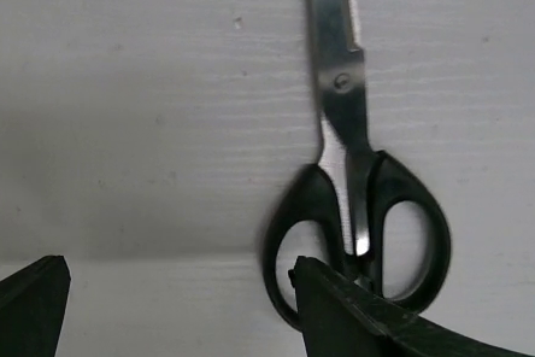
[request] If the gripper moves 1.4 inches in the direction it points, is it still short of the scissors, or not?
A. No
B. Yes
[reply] A.
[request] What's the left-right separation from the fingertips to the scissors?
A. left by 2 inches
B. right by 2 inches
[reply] B.
